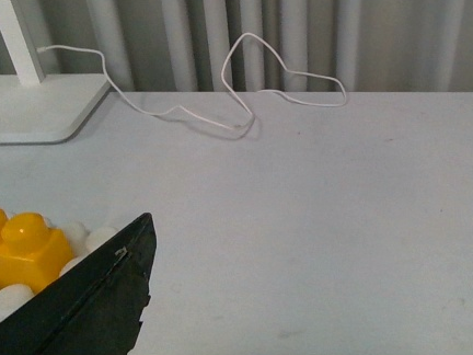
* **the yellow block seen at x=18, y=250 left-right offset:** Left: 7.2 in.
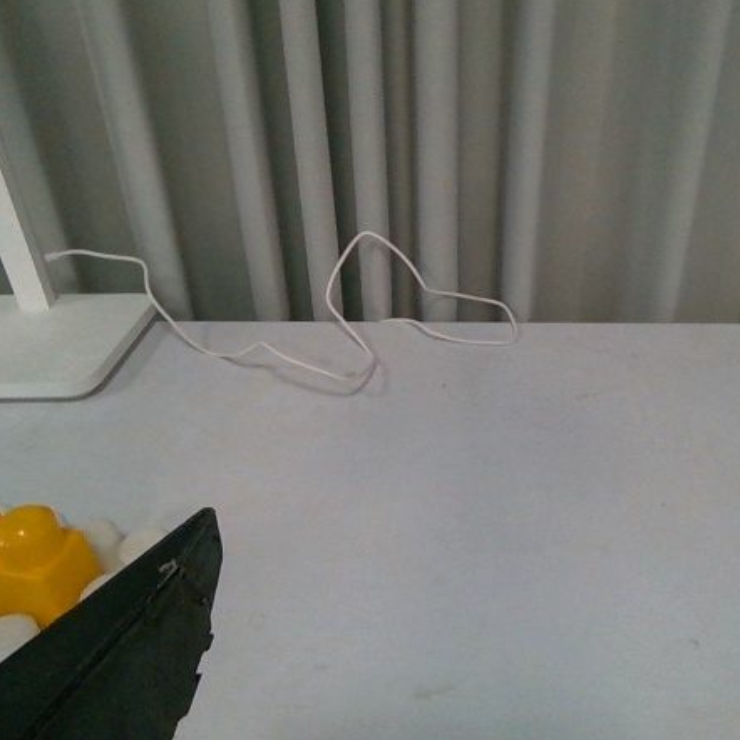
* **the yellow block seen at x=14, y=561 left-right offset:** Left: 7.2 in.
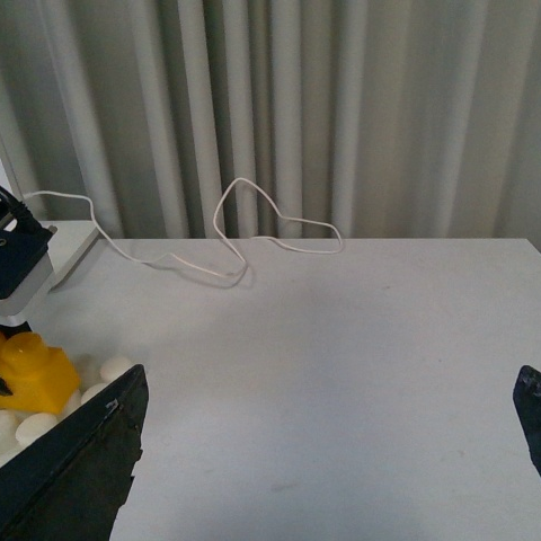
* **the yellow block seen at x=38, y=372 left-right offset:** Left: 6.8 in.
